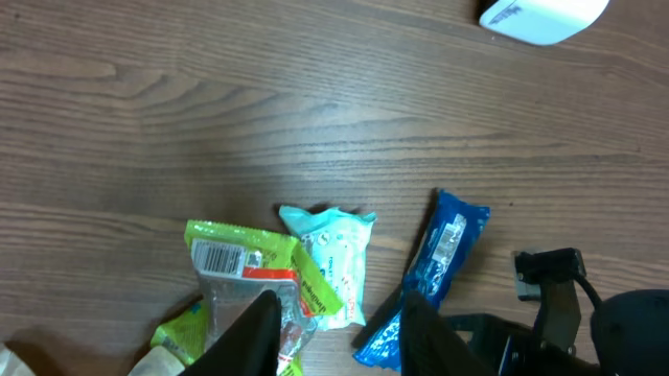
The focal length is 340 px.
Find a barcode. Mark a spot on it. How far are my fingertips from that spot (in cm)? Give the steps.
Where the fingertips would meet: pixel (332, 308), depth ≈ 9.5 cm
Barcode: pixel (216, 256), depth ≈ 23.9 cm
Forward = object depth - fingertip depth = 23.9 - 9.5 = 14.4 cm
Right of the fingertips ≈ -8.3 cm
Down from the fingertips ≈ 1.4 cm
Straight-line distance = √(forward² + right² + down²) = √(14.4² + (-8.3)² + 1.4²) = 16.7 cm
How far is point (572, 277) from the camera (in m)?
0.242
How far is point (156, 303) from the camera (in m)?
0.305
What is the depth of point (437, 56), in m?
0.327
